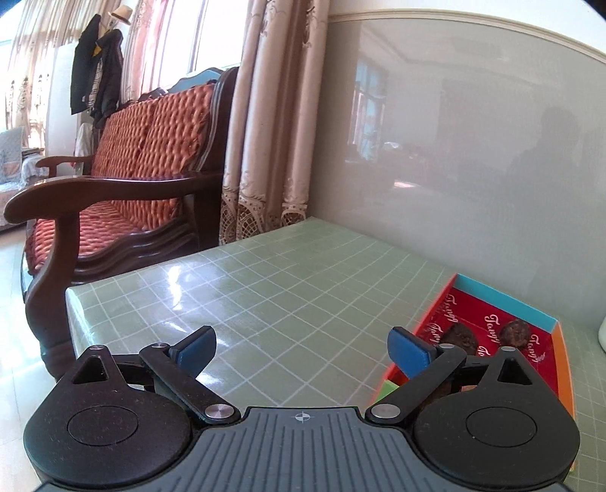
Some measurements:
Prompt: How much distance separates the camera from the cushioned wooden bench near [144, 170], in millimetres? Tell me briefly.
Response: The cushioned wooden bench near [144, 170] is at a depth of 874 millimetres.

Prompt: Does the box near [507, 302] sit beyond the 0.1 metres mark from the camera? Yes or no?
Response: Yes.

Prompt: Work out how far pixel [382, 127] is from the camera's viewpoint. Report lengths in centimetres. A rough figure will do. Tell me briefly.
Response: Pixel [382, 127] lies at roughly 54 centimetres from the camera.

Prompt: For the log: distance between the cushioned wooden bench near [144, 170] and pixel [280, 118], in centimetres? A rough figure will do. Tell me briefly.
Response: Between the cushioned wooden bench near [144, 170] and pixel [280, 118], the distance is 60 centimetres.

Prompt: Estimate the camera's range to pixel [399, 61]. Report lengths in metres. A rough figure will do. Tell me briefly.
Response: The camera sees pixel [399, 61] at a depth of 0.47 metres.

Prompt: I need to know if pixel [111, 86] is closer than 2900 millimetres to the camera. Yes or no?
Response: Yes.

